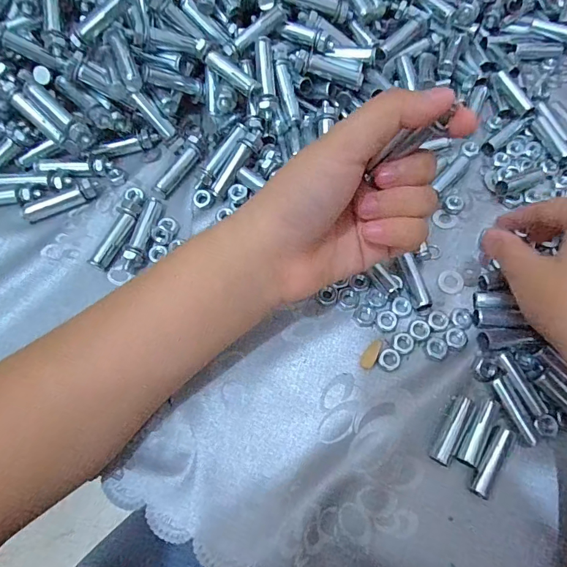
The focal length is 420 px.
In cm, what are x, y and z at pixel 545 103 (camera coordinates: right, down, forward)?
(20.4, -14.0, 32.5)

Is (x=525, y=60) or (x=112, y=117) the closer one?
(x=112, y=117)

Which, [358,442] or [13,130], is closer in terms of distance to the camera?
[358,442]

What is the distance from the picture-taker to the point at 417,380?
9.75 inches

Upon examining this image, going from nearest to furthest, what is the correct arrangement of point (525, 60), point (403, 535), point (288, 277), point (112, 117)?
point (288, 277) → point (403, 535) → point (112, 117) → point (525, 60)

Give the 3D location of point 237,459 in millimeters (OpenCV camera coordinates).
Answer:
(-26, 98, 234)

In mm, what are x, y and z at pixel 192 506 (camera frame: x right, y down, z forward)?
(-50, 122, 229)

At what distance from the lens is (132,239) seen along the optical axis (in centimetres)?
27.7

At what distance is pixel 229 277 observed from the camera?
199mm

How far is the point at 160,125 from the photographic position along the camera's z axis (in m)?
0.304

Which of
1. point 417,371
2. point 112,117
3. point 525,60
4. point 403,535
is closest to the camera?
point 403,535

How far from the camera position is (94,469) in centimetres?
22.1

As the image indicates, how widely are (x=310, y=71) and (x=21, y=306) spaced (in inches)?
9.93

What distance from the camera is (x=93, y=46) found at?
291mm

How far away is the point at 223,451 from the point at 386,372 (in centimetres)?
10.5

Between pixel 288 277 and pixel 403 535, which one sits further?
pixel 403 535

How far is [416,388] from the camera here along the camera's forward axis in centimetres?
24.5

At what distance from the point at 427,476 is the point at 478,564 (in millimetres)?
46

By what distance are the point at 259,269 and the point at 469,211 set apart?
0.180 m

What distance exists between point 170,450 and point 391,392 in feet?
0.431

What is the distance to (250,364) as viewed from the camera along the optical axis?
25.6 centimetres

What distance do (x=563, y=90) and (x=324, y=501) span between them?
35.9 cm

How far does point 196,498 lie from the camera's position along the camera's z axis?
229mm
